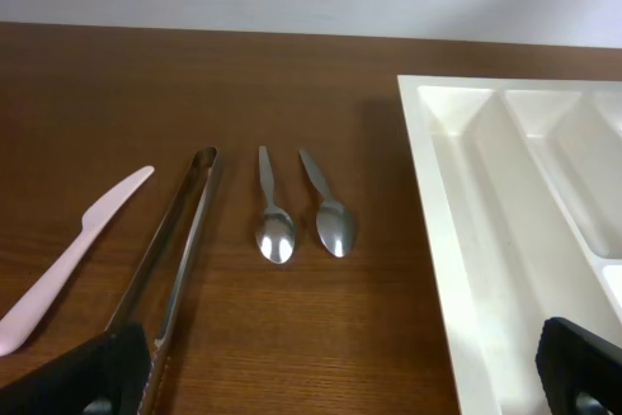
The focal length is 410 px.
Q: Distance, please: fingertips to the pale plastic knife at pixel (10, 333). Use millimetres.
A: 245 millimetres
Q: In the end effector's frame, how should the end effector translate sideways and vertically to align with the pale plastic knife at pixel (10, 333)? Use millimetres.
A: 195 millimetres left, 104 millimetres down
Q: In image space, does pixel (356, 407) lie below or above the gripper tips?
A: below
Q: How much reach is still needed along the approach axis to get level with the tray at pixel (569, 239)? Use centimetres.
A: 14.6 centimetres
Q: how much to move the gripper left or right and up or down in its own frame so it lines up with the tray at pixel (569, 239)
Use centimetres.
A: 13.8 centimetres right, 6.3 centimetres down
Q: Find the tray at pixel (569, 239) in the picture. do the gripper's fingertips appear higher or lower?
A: lower
